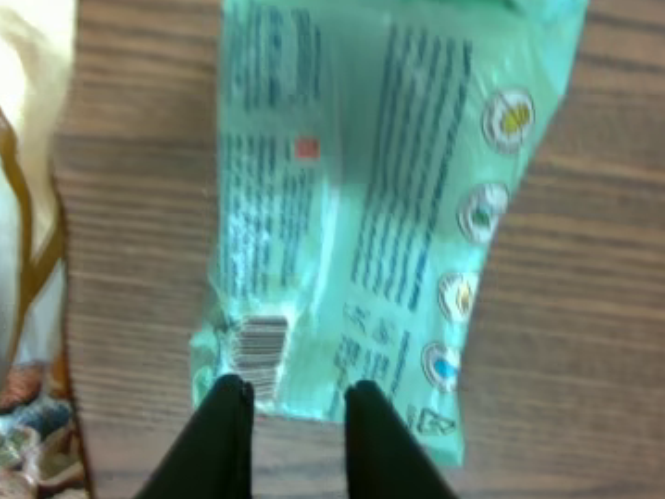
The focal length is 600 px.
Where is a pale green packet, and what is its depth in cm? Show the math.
Position in the image: (334, 208)
Edges: (220, 148), (498, 217)
Apparent size = √((498 − 220)² + (217 − 148)²) = 286 px
True size ≈ 6.1 cm
Distance from the camera = focal length × true size / apparent size = 600 × 6.1 / 286 = 12.8 cm
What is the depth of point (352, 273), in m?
0.136
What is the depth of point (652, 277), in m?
0.158
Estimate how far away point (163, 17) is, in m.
0.155
